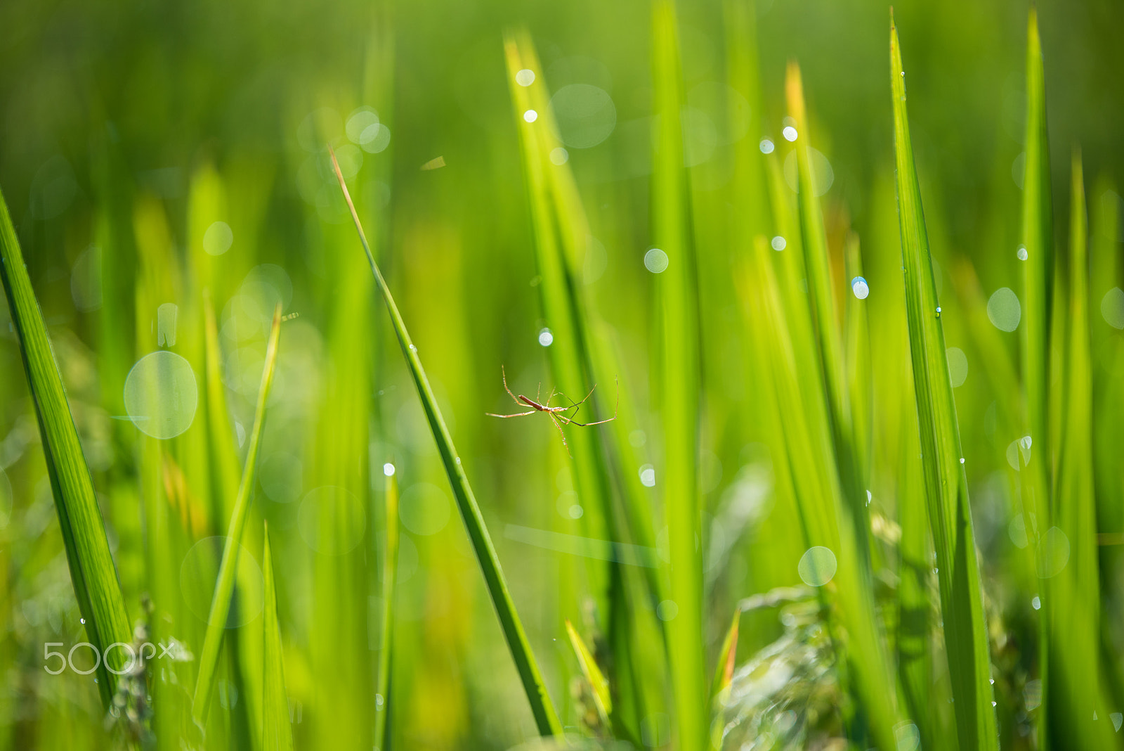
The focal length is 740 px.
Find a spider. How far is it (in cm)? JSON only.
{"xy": [554, 411], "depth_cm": 18.5}
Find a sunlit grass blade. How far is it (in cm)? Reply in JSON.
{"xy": [1037, 337], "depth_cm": 18.1}
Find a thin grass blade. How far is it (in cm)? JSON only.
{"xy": [466, 505], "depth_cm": 15.2}
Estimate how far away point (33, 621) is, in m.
0.227
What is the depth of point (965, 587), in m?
0.154
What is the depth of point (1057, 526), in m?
0.188
